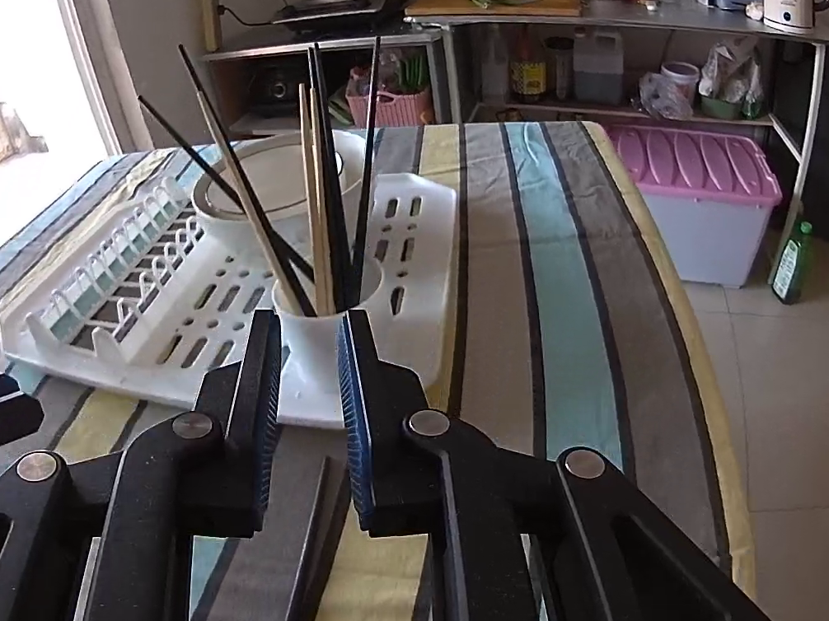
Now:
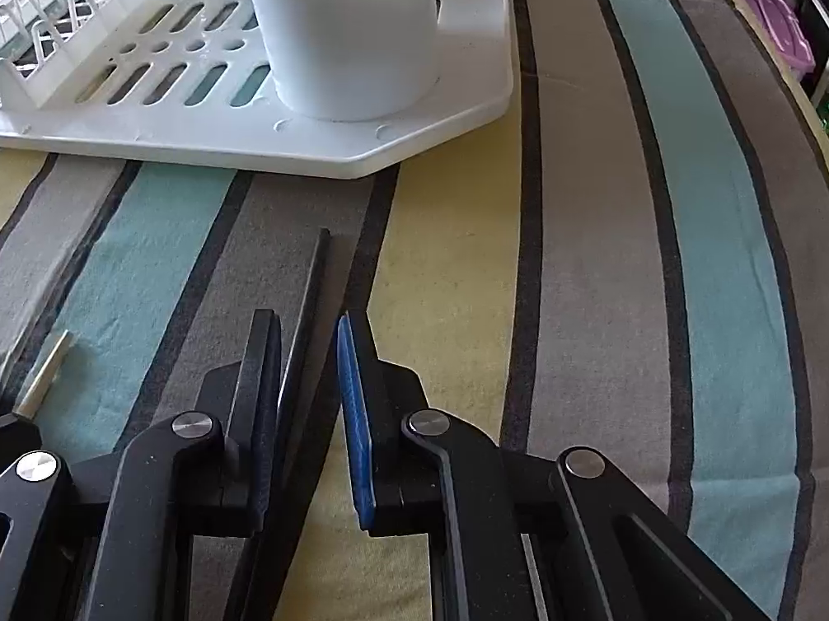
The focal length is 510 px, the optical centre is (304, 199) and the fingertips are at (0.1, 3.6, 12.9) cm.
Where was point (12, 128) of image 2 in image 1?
[110, 377]
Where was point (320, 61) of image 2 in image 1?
[323, 356]
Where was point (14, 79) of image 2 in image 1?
[110, 344]
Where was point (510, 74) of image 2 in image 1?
[440, 357]
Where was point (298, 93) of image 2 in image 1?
[310, 372]
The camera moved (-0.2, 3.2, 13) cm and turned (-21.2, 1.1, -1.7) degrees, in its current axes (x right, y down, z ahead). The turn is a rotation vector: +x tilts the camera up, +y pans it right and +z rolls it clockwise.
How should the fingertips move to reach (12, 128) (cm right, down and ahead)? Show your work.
Match in image 1: (110, 377)
Lens distortion: too large to triangulate
Depth ≈ 22.7 cm
Right of the camera ≈ -14.9 cm
Down from the camera ≈ -3.6 cm
Offset = (right, down, depth) − fingertips = (-14.9, -3.6, 22.7) − (0.1, 3.6, 12.9) = (-15.0, -7.2, 9.8) cm
Between the fingers? no
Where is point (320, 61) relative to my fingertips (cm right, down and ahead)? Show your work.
Match in image 1: (323, 356)
Lens distortion: too large to triangulate
Depth ≈ 16.6 cm
Right of the camera = (x − centre x) × depth / focal length = (320 − 304) × 16.6 / 510 = 0.5 cm
Down from the camera = (y − centre y) × depth / focal length = (61 − 199) × 16.6 / 510 = -4.5 cm
Offset = (right, down, depth) − fingertips = (0.5, -4.5, 16.6) − (0.1, 3.6, 12.9) = (0.4, -8.1, 3.7) cm
Between the fingers? no
